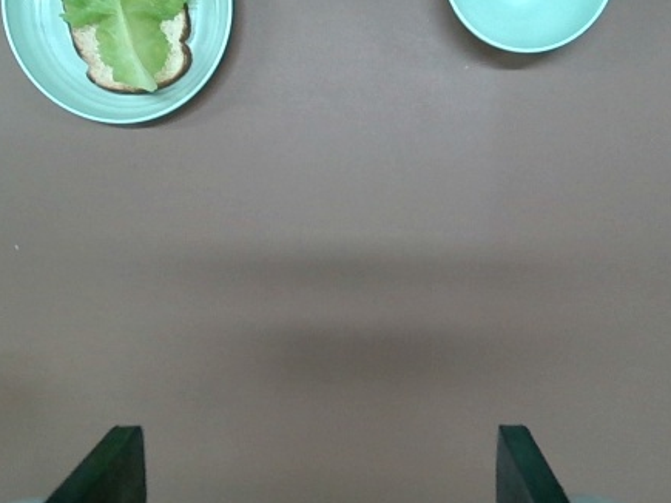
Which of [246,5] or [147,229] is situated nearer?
[246,5]

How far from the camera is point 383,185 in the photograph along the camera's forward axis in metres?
0.530

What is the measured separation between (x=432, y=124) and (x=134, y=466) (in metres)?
0.423

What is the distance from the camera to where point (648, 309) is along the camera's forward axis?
0.531 metres

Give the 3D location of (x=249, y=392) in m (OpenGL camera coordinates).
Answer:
(-0.081, -0.132, -0.574)

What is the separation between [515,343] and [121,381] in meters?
0.372

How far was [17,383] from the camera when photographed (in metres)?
0.592

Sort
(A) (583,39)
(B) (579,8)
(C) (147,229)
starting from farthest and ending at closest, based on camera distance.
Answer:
1. (C) (147,229)
2. (A) (583,39)
3. (B) (579,8)

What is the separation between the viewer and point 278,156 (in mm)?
533

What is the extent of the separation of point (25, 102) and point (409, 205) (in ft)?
1.182

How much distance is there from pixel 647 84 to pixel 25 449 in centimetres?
67.2

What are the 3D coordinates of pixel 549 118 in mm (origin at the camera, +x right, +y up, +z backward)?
(187, 117, -508)

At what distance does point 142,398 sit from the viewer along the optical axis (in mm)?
584

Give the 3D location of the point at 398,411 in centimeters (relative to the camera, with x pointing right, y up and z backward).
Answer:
(5.9, -14.8, -56.5)

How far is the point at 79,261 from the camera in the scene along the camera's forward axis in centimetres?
56.5

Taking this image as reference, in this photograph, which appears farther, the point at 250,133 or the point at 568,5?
the point at 250,133

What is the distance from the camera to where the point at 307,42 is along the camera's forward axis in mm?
514

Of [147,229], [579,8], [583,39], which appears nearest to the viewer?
[579,8]

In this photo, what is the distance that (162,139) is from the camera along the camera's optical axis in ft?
1.769

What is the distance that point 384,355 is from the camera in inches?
21.91

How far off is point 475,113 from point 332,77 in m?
0.130

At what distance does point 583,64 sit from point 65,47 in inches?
17.84

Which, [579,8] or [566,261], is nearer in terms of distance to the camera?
[579,8]
